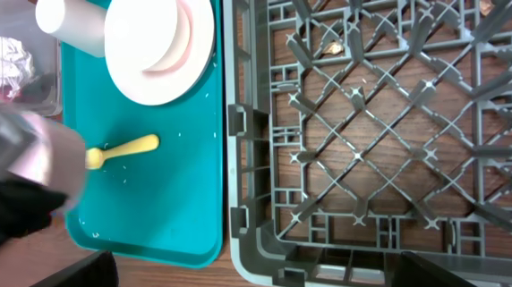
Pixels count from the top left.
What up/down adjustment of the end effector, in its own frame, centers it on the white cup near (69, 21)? up by 79 mm
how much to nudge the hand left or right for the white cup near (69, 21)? left by 249 mm
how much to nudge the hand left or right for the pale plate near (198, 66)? left by 75 mm
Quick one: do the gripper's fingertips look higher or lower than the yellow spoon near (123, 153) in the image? lower
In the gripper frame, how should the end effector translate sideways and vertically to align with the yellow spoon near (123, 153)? left by 199 mm, then down by 102 mm
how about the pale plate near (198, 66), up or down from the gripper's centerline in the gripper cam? up
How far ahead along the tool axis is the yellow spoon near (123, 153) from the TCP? 328 mm
